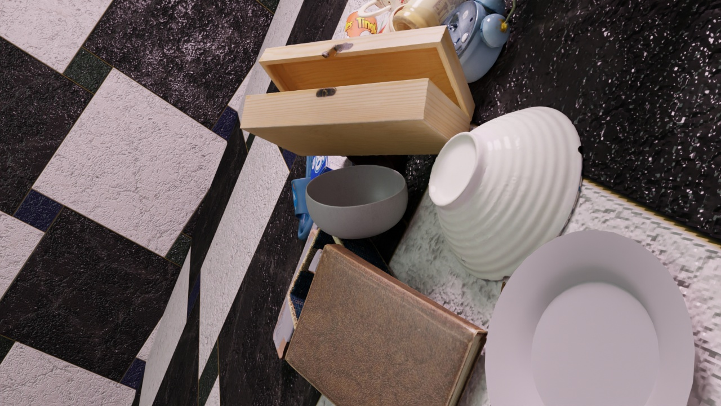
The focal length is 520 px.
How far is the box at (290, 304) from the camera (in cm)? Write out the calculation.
Opposite edges: (319, 228), (277, 352)
True size ≈ 22.3 cm
Size in pixels = √((319 - 277)² + (352 - 228)²) = 131 px
Depth = focal length × true size / size in pixels = 520 × 22.3 / 131 = 88.5 cm
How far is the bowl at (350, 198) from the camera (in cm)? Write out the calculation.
Opposite edges: (305, 202), (407, 202)
True size ≈ 13.4 cm
Size in pixels = 407 - 305 = 102 px
Depth = focal length × true size / size in pixels = 520 × 13.4 / 102 = 68.3 cm
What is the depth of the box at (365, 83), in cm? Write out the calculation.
Opposite edges: (241, 115), (468, 85)
True size ≈ 27.7 cm
Size in pixels = √((468 - 241)² + (115 - 85)²) = 229 px
Depth = focal length × true size / size in pixels = 520 × 27.7 / 229 = 62.9 cm
